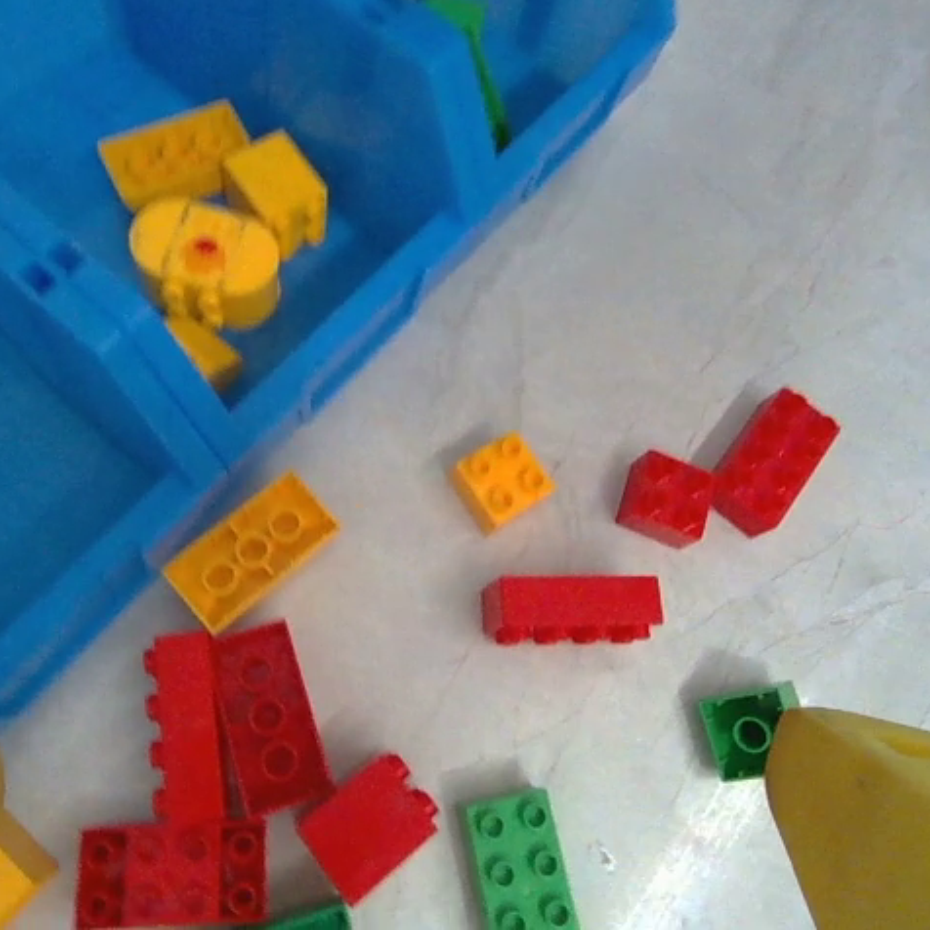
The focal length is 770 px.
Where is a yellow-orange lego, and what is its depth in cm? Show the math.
Position in the image: (237, 563)
Opposite edges: (187, 602), (315, 498)
Apparent size = √((315 − 187)² + (602 − 498)²) = 165 px
True size ≈ 6.3 cm
Depth = focal length × true size ÷ apparent size = 770 × 6.3 ÷ 165 = 29.4 cm
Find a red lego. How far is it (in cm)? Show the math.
Position in the image: (362, 833)
Opposite edges: (320, 867), (417, 790)
Apparent size = √((417 − 320)² + (867 − 790)²) = 124 px
True size ≈ 4.0 cm
Depth = focal length × true size ÷ apparent size = 770 × 4.0 ÷ 124 = 24.8 cm
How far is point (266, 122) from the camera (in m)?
0.358
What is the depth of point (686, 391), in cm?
36.4
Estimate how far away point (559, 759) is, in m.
0.303
